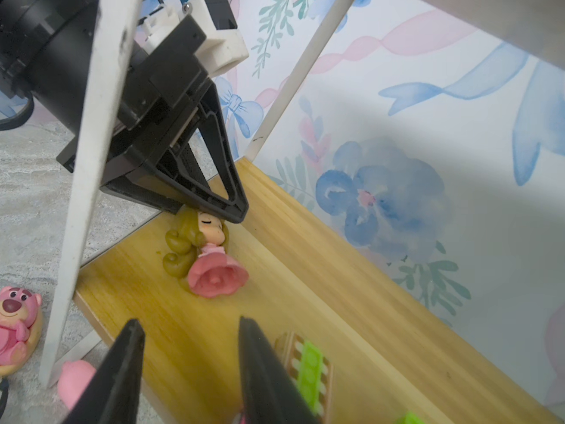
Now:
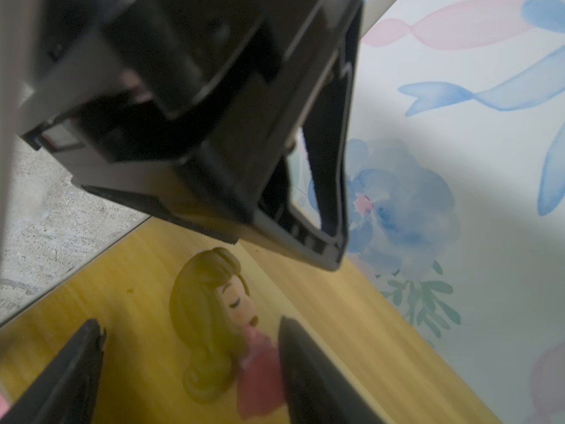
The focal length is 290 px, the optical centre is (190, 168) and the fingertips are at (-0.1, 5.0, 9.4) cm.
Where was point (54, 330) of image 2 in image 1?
[111, 272]
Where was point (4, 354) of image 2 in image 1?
[83, 283]
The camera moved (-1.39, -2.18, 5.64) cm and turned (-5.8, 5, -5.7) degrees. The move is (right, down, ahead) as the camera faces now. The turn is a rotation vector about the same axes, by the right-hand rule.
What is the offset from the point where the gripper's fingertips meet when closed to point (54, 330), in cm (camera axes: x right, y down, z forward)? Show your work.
Same point in image 1: (111, 272)
Lens distortion: small
Corrected for the turn = (111, 272) rotated by (5.8, -5, 5.7) degrees = (77, 233)
Parallax in y = 233 - 330 = -97 px
Pixels from centre = 233 - 168 = 65 px
Depth = (focal length · move down - pixels from centre · move ahead) / parallax = (290 · (-2.18) - 65 · 5.64) / (-97) = (-632.2 - 366.6) / (-97) = -998.8 / (-97) = 10.3 cm
Right of the camera ≈ -4.8 cm
Down from the camera ≈ 5.4 cm
Offset = (right, down, depth) - fingertips = (-4.8, 5.4, 10.3) - (-0.1, 5.0, 9.4) = (-4.7, 0.4, 0.9) cm
If I closed now, would that point be between the fingertips? maybe
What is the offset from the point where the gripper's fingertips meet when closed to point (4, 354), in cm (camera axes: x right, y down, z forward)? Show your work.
Same point in image 1: (83, 283)
Lens distortion: small
Corrected for the turn = (83, 283) rotated by (5.8, -5, 5.7) degrees = (48, 242)
Parallax in y = 242 - 354 = -112 px
Pixels from centre = 242 - 168 = 74 px
Depth = (focal length · move down - pixels from centre · move ahead) / parallax = (290 · (-2.18) - 74 · 5.64) / (-112) = (-632.2 - 417.36) / (-112) = -1049.56 / (-112) = 9.4 cm
Right of the camera ≈ -6.0 cm
Down from the camera ≈ 5.6 cm
Offset = (right, down, depth) - fingertips = (-6.0, 5.6, 9.4) - (-0.1, 5.0, 9.4) = (-5.9, 0.6, 0.0) cm
If I closed now, would that point be between the fingertips? no
